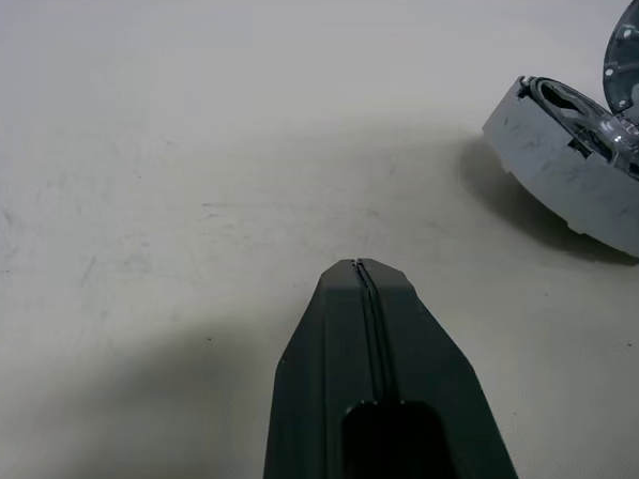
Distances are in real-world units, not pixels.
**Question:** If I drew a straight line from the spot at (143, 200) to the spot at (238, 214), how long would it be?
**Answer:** ~0.039 m.

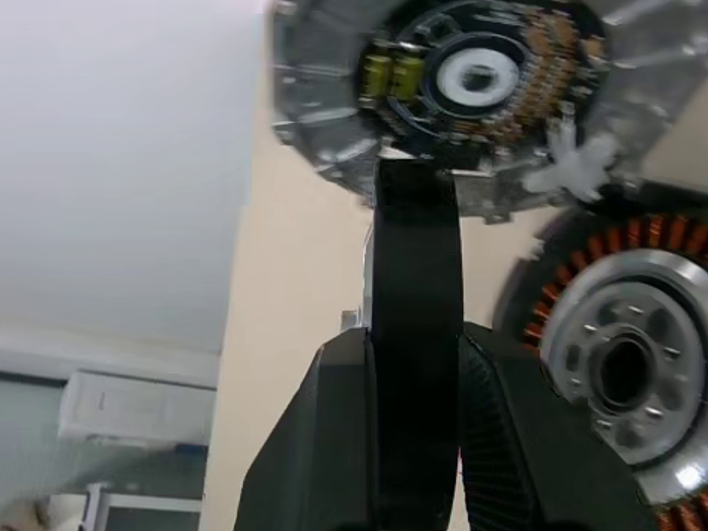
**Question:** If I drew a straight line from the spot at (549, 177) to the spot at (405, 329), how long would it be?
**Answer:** ~0.068 m.

